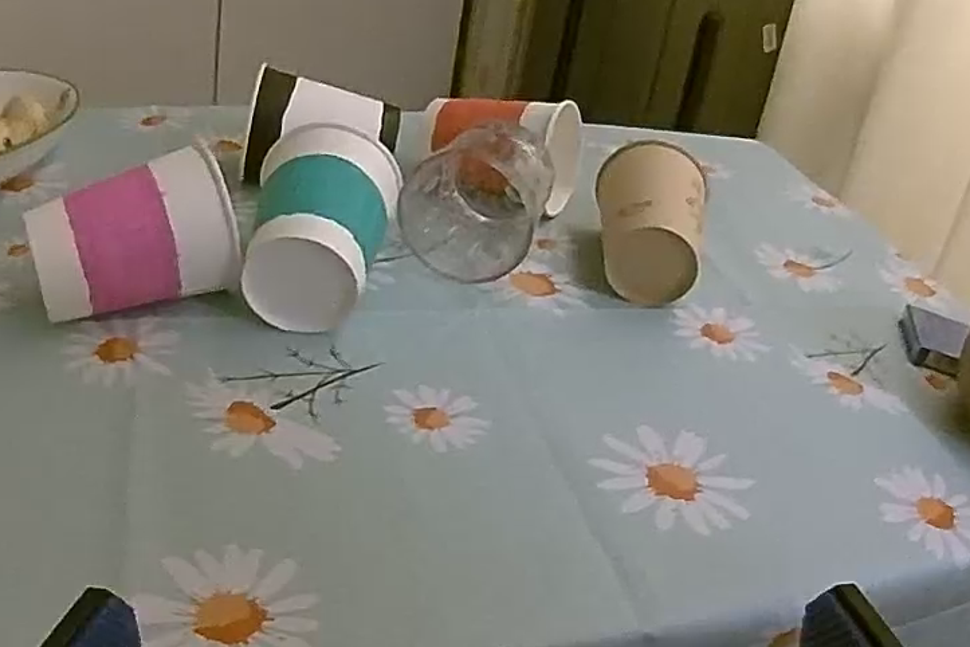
depth of the teal-banded cup @ column 333, row 185
Options: 155.9 cm | 37.3 cm | 318.6 cm | 76.3 cm
Answer: 37.3 cm
How far should the jaws open to grab the tan paper cup @ column 654, row 192?
Options: 3.2 cm | 9.9 cm | 5.6 cm
Answer: 5.6 cm
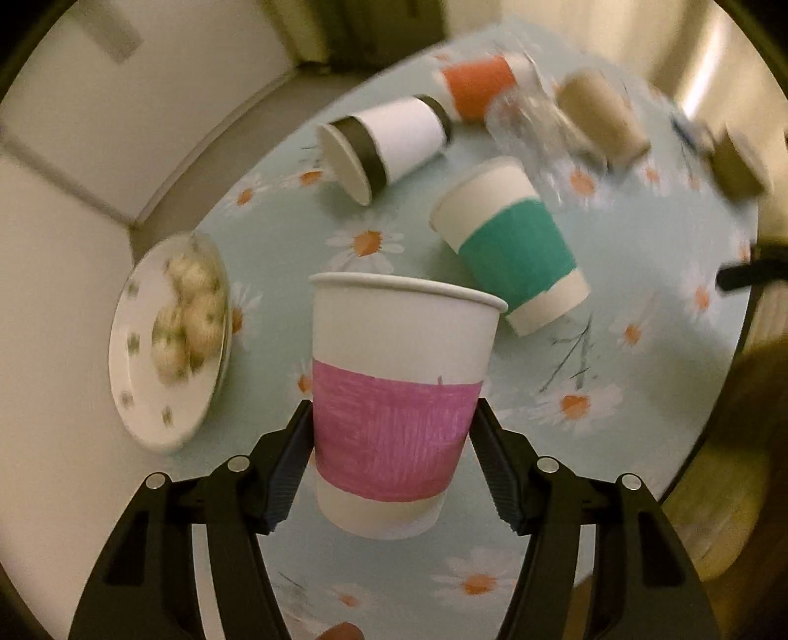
depth of the tan paper cup @ column 400, row 349
Options: 8.3 cm | 4.1 cm
Answer: 8.3 cm
